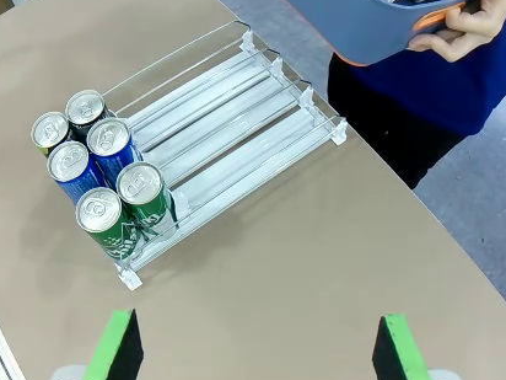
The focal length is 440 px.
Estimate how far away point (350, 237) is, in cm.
58.8
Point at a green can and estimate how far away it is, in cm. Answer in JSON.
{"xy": [101, 214], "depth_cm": 45.2}
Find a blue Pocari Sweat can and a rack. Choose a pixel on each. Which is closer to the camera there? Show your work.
Blue Pocari Sweat can: at (109, 140), depth ≈ 48.8 cm
Rack: at (219, 114), depth ≈ 66.1 cm
Comparison: 48.8 < 66.1
Closer to the camera: blue Pocari Sweat can
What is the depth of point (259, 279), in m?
0.57
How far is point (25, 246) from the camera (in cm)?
58.3
